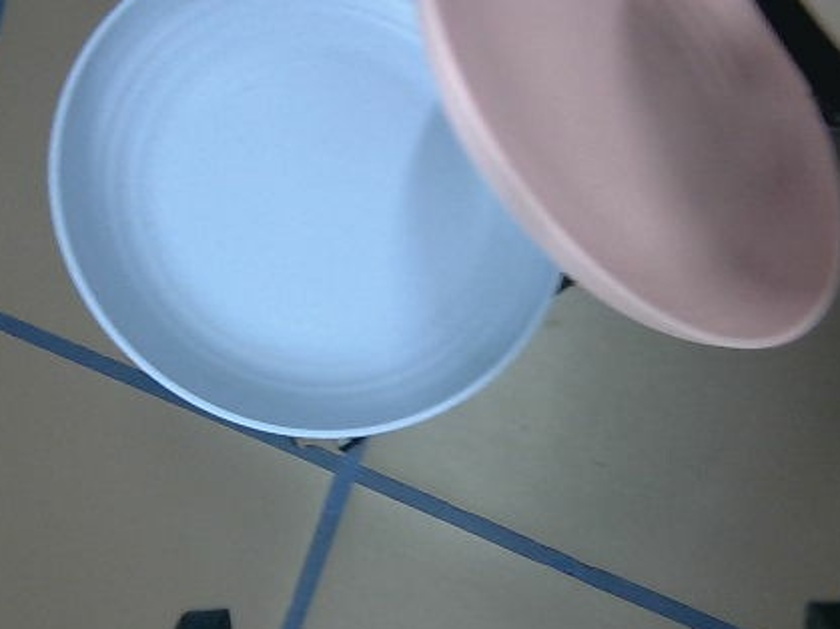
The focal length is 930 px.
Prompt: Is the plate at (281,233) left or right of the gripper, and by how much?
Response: left 8.0 centimeters

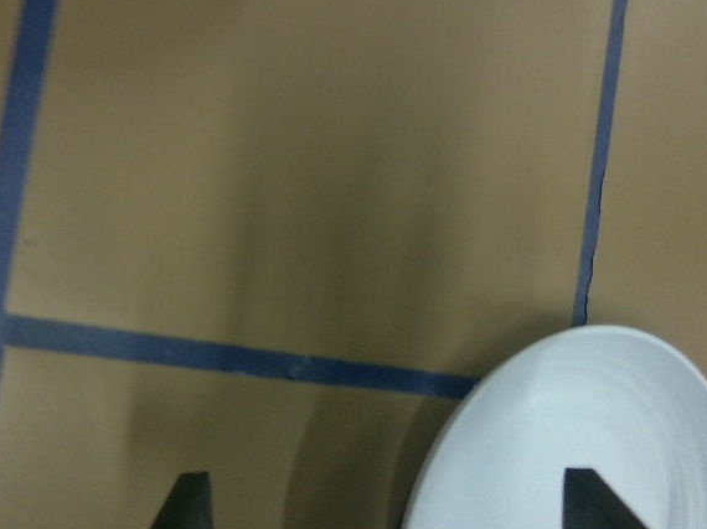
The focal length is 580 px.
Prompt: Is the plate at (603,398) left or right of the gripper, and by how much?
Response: right 11.0 centimeters

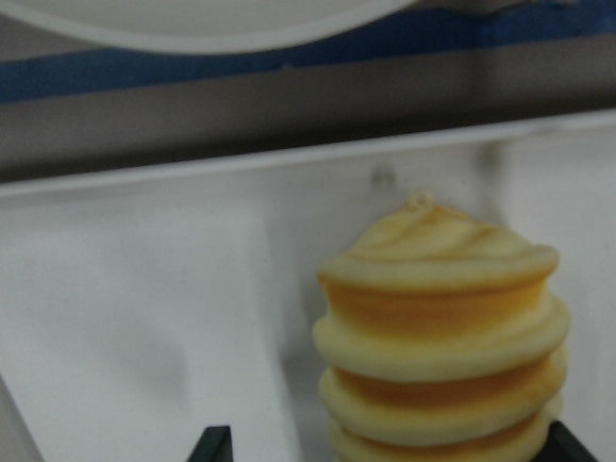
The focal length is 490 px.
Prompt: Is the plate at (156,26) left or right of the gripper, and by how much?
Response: left 4.8 centimeters

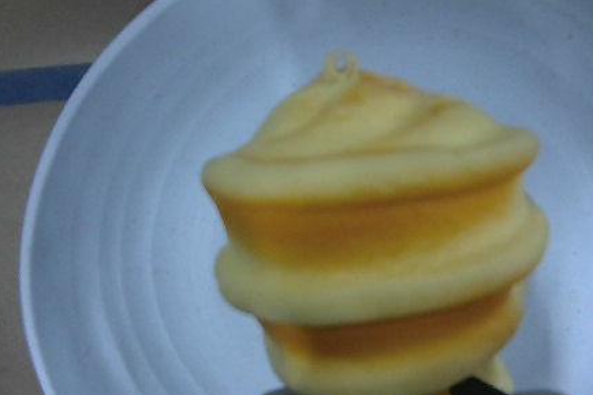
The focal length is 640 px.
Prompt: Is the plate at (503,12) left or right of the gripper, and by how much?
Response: right 3.6 centimeters

